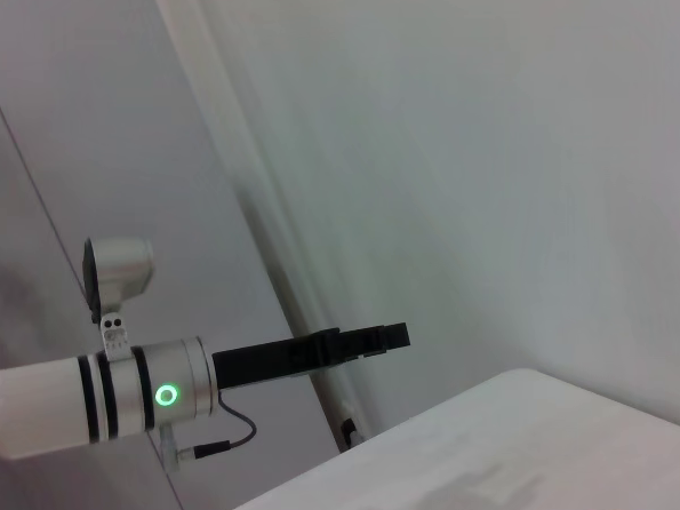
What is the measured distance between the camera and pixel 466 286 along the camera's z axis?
0.860 m

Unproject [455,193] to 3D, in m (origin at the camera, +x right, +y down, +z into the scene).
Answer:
(0.133, -0.070, 0.795)

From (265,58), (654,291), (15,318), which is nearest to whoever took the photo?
(654,291)

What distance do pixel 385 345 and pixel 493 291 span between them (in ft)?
1.195

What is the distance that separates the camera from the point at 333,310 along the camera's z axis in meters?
1.475

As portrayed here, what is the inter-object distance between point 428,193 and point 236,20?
66.5cm

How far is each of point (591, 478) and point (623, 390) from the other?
0.122 metres

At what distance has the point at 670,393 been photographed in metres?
0.592

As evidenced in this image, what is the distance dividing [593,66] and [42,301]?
4.594 ft

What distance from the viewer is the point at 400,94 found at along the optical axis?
0.824m

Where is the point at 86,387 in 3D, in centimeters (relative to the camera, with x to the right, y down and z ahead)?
(-15.1, 7.8, 41.5)

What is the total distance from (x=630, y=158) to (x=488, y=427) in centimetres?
30.8

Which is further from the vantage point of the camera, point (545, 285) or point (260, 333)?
point (260, 333)

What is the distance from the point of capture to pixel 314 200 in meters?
1.297

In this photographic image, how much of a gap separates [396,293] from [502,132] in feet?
1.543

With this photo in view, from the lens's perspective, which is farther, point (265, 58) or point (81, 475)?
point (81, 475)

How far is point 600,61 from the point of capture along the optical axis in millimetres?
518

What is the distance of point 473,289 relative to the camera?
0.846 m

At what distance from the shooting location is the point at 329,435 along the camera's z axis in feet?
5.663

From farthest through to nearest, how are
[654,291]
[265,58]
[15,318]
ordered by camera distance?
[15,318]
[265,58]
[654,291]

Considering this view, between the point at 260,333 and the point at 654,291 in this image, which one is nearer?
the point at 654,291

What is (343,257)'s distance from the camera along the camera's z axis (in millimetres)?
1275

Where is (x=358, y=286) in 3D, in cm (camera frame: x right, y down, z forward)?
(3.3, 5.7, 125.5)
